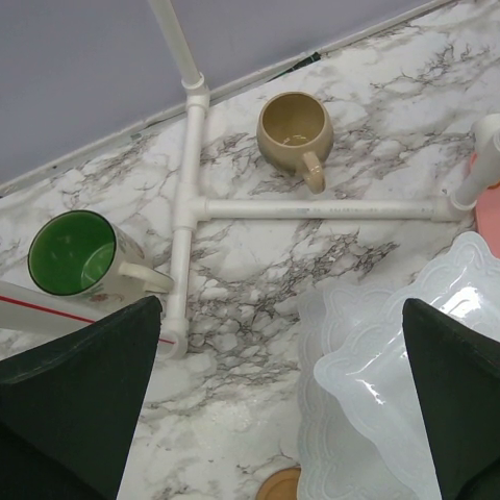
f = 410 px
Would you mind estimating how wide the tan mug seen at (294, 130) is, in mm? It's about 96 millimetres across.
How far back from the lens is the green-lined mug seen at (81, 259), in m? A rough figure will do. Close to 0.51 metres.
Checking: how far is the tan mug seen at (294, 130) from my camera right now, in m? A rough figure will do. Roughly 0.56 metres from the viewpoint.
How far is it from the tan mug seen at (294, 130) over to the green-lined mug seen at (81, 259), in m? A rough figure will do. ~0.32 metres
